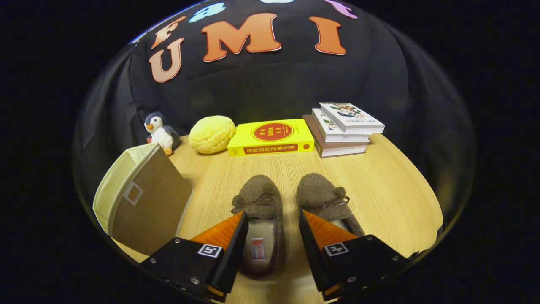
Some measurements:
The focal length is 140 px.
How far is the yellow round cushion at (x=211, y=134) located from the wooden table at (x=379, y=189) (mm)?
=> 482
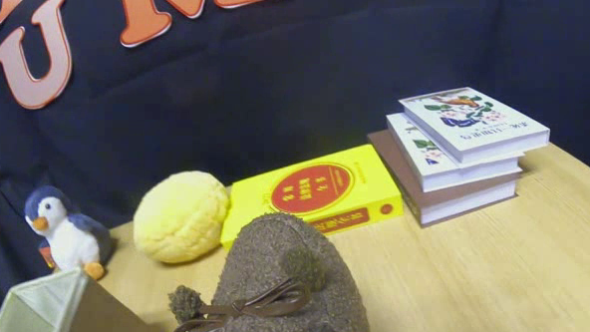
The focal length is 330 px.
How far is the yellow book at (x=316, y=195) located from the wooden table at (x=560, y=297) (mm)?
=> 354
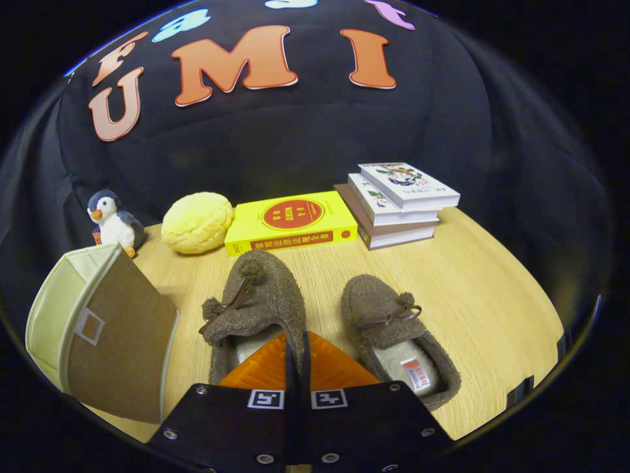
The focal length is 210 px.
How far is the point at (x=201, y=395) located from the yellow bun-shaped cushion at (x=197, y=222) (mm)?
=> 367
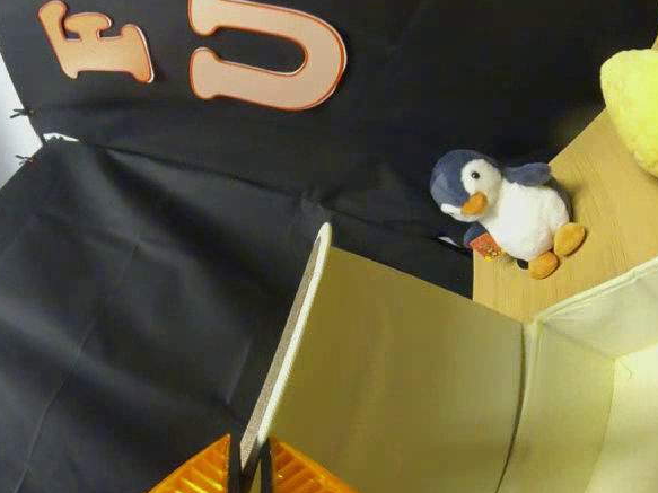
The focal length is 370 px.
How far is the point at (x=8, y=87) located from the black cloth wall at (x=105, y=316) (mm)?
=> 1051
